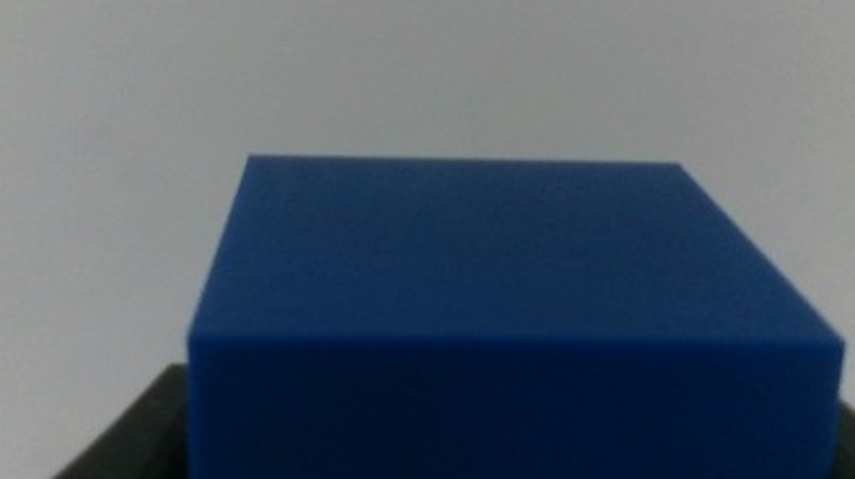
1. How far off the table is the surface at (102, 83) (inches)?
Its height is 0.0 in.
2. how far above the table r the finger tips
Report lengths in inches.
The tips are 6.1 in up.
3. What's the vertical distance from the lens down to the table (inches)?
It's 10.5 in up.
